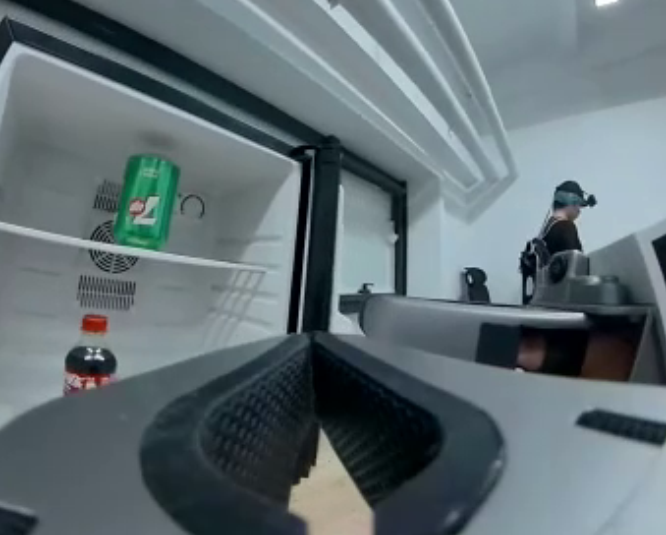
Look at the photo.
**Question:** How far from the camera would you say point 254,321 is?
**Answer:** 0.434m

**Question:** How far from the camera would you say point 260,451 is?
**Answer:** 0.088m

**Question:** How far from the camera would you say point 315,111 is?
**Answer:** 1.237m

